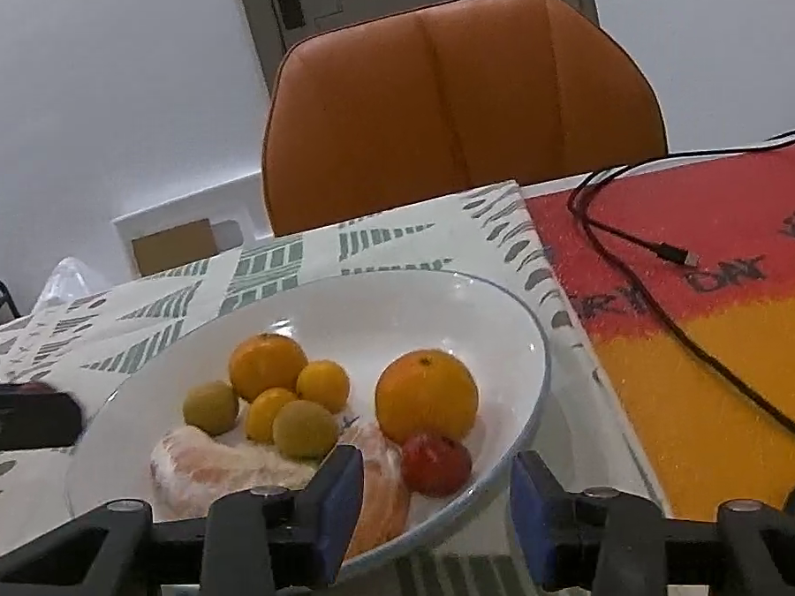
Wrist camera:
Input: How far away from the viewer does the red fruit sit? Answer in cm. No need to be exact. Format: JSON
Output: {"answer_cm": 22}
Input: Which one is more distant from the lens: the orange seen at <426, 389> or the white plate? Format: JSON
Output: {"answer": "white plate"}
Input: What is the direct line distance between the orange seen at <426, 389> and the peeled pale segment seen at <195, 469>? Answer in cm. No need to be exact. Format: JSON
Output: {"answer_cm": 10}
